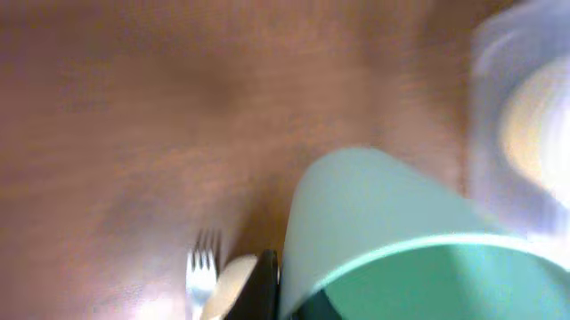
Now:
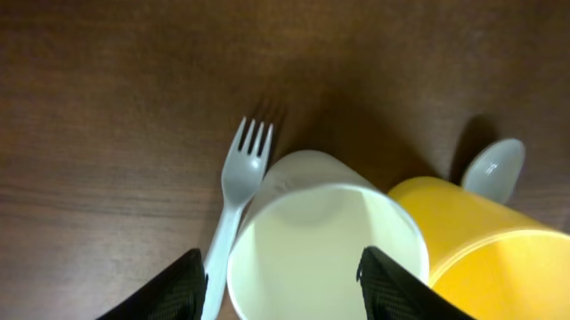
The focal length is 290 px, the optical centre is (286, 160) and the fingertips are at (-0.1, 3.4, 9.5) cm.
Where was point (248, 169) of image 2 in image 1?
[203, 282]
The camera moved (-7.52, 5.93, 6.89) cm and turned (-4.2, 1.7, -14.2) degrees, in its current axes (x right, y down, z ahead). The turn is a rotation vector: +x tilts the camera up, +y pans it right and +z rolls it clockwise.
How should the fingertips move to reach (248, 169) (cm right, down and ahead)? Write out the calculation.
In image 1: (203, 282)
Lens distortion: small
Without the rotation = (203, 282) rotated by (4.2, -1.7, 14.2) degrees = (171, 235)
Shift in x = 171 − 248 = -77 px
Pixels from centre = 171 − 286 = -115 px
Depth = (focal length × move right − pixels from centre × move ahead) ÷ shift = (290 × (-7.52) − (-115) × 6.89) ÷ (-77) = (-2180.8 − (-792.35)) ÷ (-77) = -1388.45 ÷ (-77) = 18.0 cm
Right of the camera = (x − centre x) × depth ÷ focal length = (248 − 286) × 18.0 ÷ 290 = -2.4 cm
Down from the camera = (y − centre y) × depth ÷ focal length = (169 − 160) × 18.0 ÷ 290 = 0.6 cm
From the fingertips = (right, down, depth) − fingertips = (-2.4, 0.6, 18.0) − (-0.1, 3.4, 9.5) = (-2.3, -2.8, 8.5) cm
Would the fingertips close on that exact spot? no
